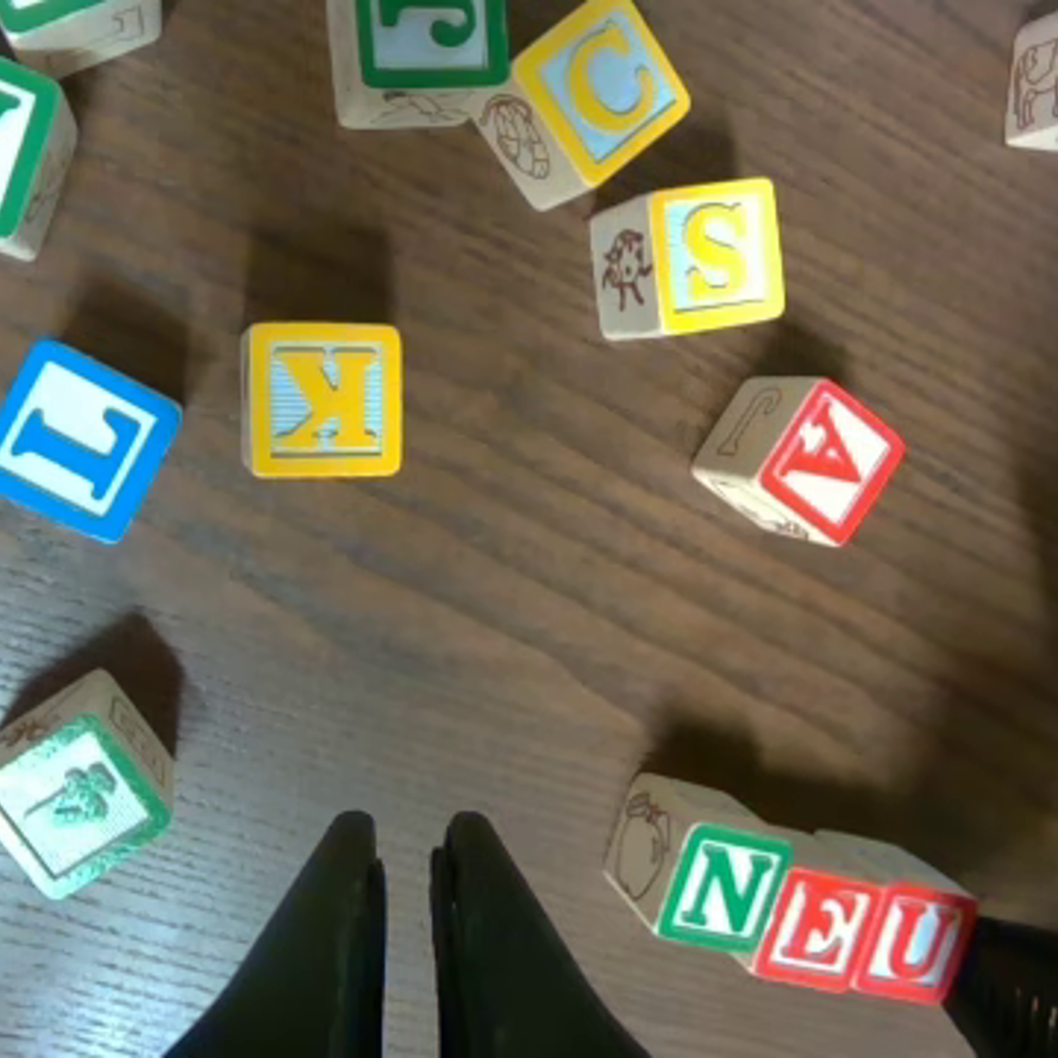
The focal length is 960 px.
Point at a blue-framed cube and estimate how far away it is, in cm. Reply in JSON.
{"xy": [83, 430], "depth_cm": 17.9}
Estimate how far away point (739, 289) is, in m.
0.20
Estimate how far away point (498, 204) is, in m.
0.22
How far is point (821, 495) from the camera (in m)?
0.22
